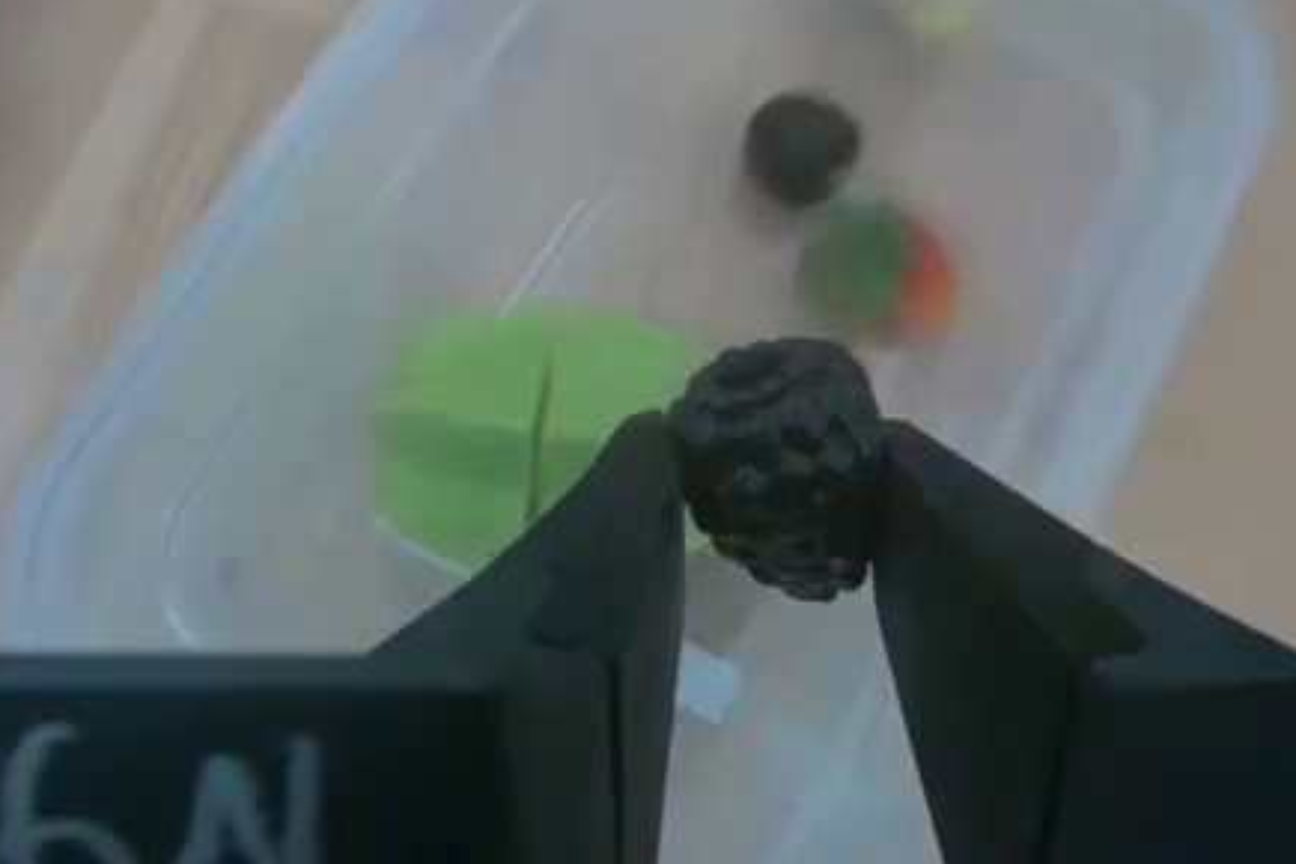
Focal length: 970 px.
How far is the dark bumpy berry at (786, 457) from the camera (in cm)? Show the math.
Physical size ≈ 2.7 cm
Edge pixels: (759, 344), (820, 599)
Size in the image = √((820 − 759)² + (599 − 344)²) = 262 px
Distance = focal length × physical size ÷ size in the image = 970 × 2.7 ÷ 262 = 10.0 cm
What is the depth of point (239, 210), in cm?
22.2
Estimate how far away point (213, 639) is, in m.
0.197
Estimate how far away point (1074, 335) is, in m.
0.215
